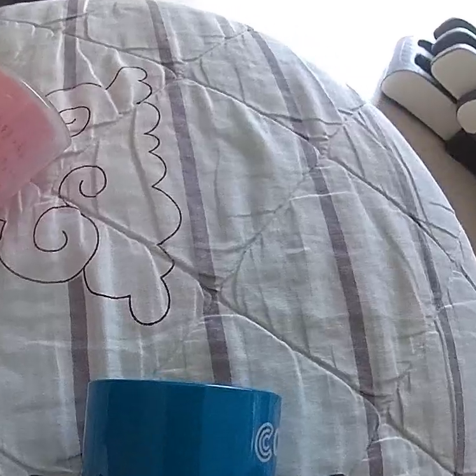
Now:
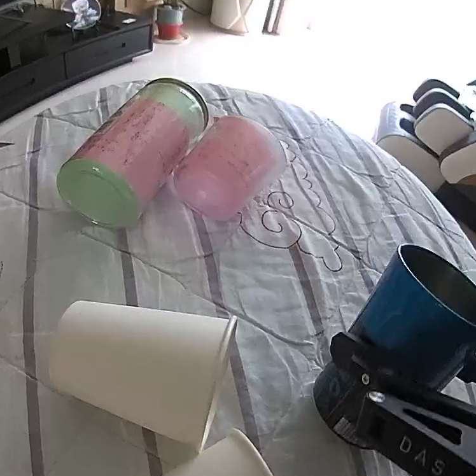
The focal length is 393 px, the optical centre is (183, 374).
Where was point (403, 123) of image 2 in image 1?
[419, 59]
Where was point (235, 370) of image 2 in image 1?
out of view
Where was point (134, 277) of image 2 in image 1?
out of view
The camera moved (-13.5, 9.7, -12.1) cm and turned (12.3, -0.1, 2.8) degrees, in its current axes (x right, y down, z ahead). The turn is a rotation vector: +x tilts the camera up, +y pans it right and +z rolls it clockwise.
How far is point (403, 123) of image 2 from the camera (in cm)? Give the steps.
Match in image 1: (419, 59)
Lens distortion: too large to triangulate
Estimated depth ≈ 128.8 cm
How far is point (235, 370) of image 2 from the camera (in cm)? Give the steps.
Match in image 1: out of view, so can't triangulate
Estimated depth ≈ 25.0 cm
